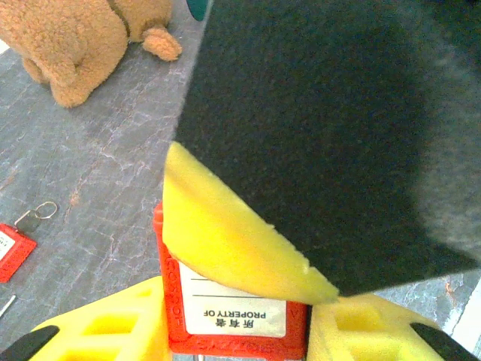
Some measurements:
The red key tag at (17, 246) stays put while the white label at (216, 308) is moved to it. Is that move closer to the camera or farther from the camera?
Farther

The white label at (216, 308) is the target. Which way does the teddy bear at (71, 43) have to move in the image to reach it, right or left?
Right

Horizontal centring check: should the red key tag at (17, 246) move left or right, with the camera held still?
Right

